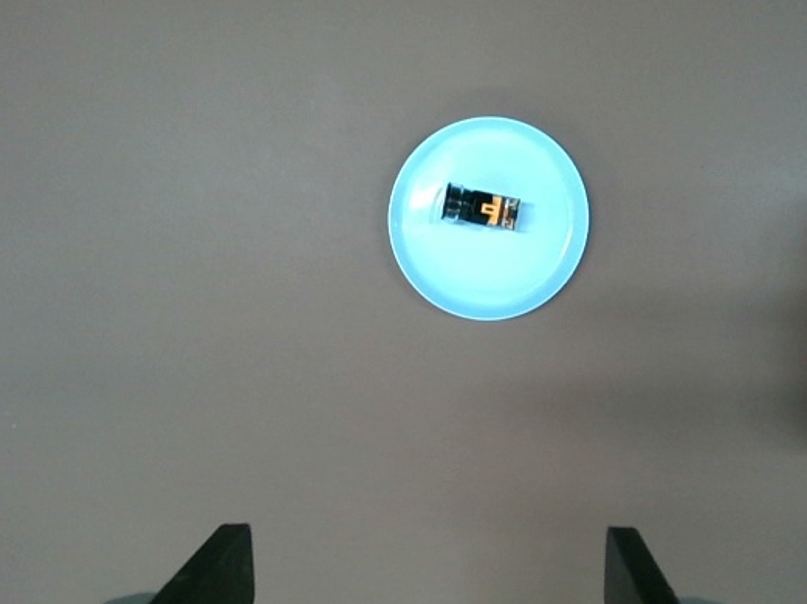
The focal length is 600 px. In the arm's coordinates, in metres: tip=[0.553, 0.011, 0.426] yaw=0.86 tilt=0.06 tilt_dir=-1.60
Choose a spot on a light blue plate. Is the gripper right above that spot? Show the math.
Light blue plate: at (431, 271)
Going straight down, the gripper lands at: (475, 342)
Offset right in the image ≈ -0.041 m
Offset up in the image ≈ 0.070 m
Image right, in the arm's axes = (cos(yaw), sin(yaw)) = (cos(0.86), sin(0.86)) = (0.652, 0.758)
Image up, in the arm's axes = (-sin(yaw), cos(yaw)) = (-0.758, 0.652)
Move = offset right * image right + offset up * image up = -0.041 * (0.652, 0.758) + 0.070 * (-0.758, 0.652) = (-0.080, 0.015) m
Target = tip + move = (0.553, 0.011) + (-0.080, 0.015) = (0.473, 0.026) m
Distance to move = sqrt((-0.080)^2 + 0.015^2) = 0.081 m
Lined up (within 0.02 m)? 0.081 >= 0.02, so no
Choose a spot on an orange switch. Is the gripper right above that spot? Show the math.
Orange switch: at (484, 208)
Going straight down, the gripper lands at: (475, 342)
Offset right in the image ≈ 0.012 m
Offset up in the image ≈ 0.126 m
Image right, in the arm's axes = (cos(yaw), sin(yaw)) = (cos(0.86), sin(0.86)) = (0.652, 0.758)
Image up, in the arm's axes = (-sin(yaw), cos(yaw)) = (-0.758, 0.652)
Move = offset right * image right + offset up * image up = 0.012 * (0.652, 0.758) + 0.126 * (-0.758, 0.652) = (-0.088, 0.091) m
Target = tip + move = (0.553, 0.011) + (-0.088, 0.091) = (0.465, 0.102) m
Distance to move = sqrt((-0.088)^2 + 0.091^2) = 0.127 m
Lined up (within 0.02 m)? 0.127 >= 0.02, so no
